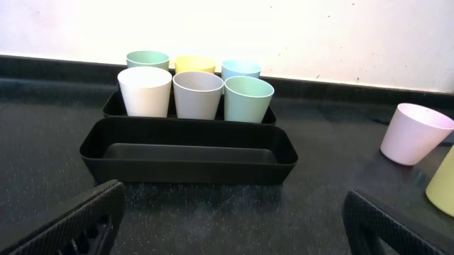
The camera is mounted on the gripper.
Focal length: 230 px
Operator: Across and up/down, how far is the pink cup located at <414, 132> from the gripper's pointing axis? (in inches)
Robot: The sideways and vertical offset from the gripper's axis to the pink cup located at <414, 132> is 10.7 inches right and 3.3 inches down.
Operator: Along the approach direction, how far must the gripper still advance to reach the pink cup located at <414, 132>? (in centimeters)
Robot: Along where the gripper points, the separation between its tips and the pink cup located at <414, 132> is 24.8 centimeters.
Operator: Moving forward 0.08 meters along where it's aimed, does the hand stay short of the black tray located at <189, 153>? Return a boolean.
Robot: True
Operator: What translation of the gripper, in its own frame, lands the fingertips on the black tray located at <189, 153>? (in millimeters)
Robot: Using the gripper's own axes, the move from the fingertips to the black tray located at <189, 153> is 61 millimeters left, 107 millimeters down and 207 millimeters forward.
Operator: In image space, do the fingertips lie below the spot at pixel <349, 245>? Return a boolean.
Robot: False.
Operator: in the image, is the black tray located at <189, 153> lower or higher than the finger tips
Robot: In the image, the black tray located at <189, 153> appears higher than the finger tips.
